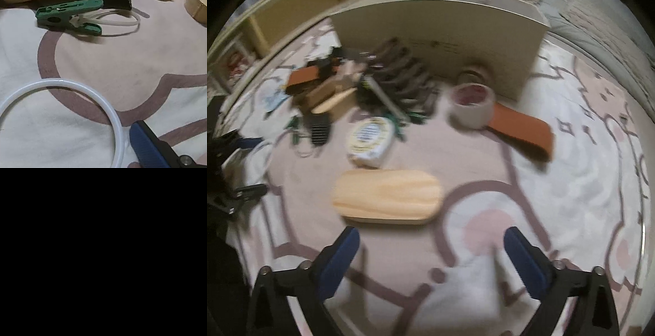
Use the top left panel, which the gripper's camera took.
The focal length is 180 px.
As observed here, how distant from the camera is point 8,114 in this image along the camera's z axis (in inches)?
3.66

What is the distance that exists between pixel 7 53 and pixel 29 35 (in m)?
0.023

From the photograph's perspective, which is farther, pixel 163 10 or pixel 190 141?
pixel 163 10

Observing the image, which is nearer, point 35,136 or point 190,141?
point 35,136

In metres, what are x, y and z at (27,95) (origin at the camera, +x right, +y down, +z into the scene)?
(-0.046, 0.007, 0.101)

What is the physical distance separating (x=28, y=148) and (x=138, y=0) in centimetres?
16.3

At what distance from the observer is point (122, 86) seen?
120 mm

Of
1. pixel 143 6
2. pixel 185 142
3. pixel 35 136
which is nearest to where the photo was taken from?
pixel 35 136

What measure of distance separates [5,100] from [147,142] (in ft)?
0.285

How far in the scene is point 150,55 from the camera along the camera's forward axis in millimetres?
138

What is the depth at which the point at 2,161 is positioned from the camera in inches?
3.17

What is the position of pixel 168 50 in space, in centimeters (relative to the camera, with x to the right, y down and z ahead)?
(5.7, -2.7, 14.4)

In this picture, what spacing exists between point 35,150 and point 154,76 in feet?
0.313

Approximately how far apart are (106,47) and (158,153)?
8.3cm

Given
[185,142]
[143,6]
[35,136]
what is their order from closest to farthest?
[35,136] < [185,142] < [143,6]

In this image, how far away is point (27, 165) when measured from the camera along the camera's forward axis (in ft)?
0.277

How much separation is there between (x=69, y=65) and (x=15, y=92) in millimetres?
40

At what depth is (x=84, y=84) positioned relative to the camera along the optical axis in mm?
114

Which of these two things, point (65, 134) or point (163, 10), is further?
point (163, 10)

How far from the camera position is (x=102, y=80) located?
0.119 metres

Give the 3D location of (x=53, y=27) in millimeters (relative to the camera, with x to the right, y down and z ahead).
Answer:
(-37, -44, 126)

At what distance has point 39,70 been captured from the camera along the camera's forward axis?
110 millimetres

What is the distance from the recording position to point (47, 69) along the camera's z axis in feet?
0.366
